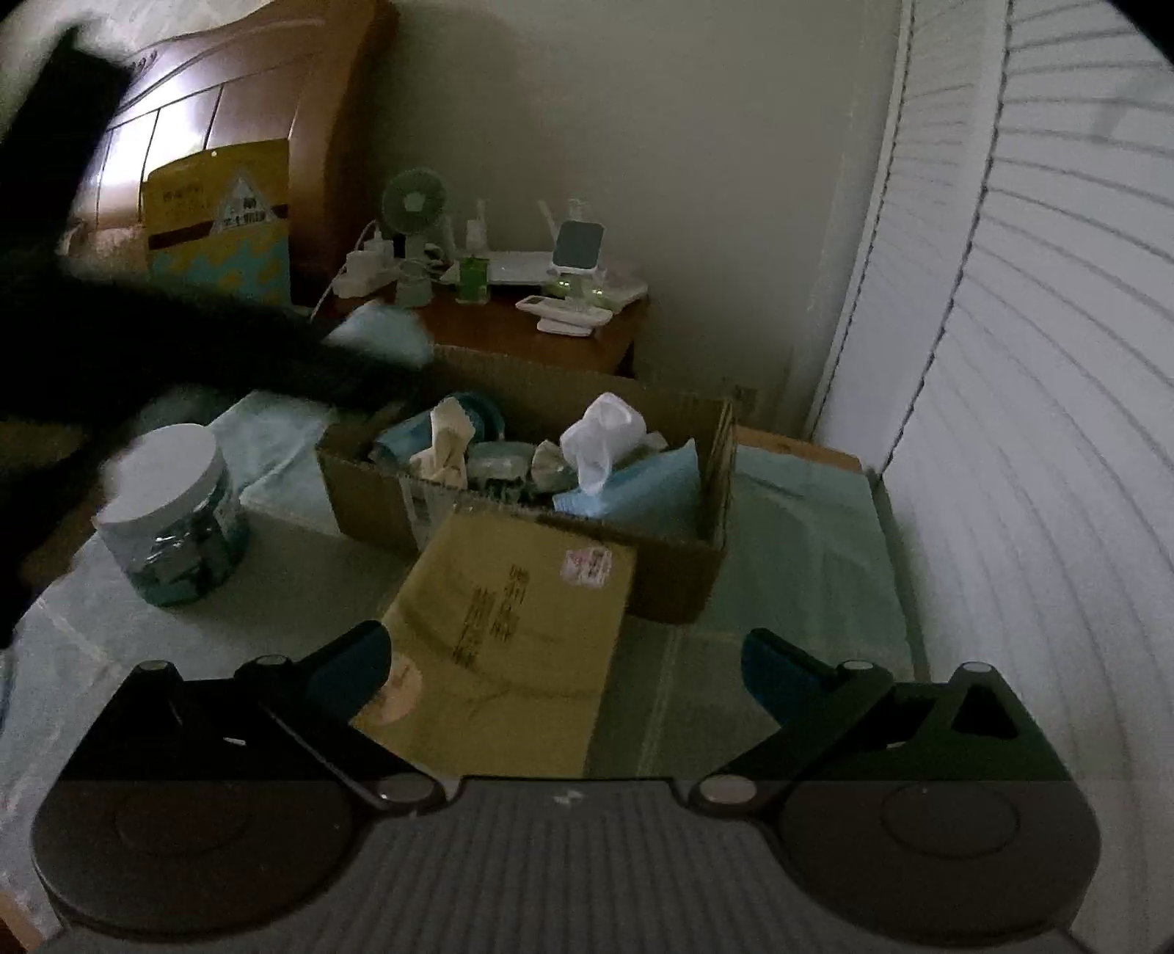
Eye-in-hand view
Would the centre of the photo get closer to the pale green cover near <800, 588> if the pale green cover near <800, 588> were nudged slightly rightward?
no
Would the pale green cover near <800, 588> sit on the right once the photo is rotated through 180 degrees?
no
